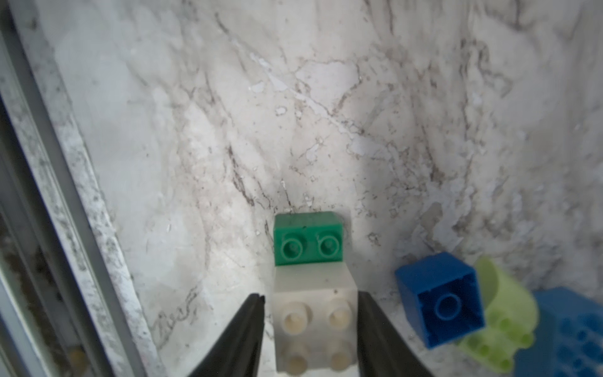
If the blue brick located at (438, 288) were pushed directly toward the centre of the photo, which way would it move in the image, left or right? Left.
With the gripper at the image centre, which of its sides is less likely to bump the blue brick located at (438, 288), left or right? Left.
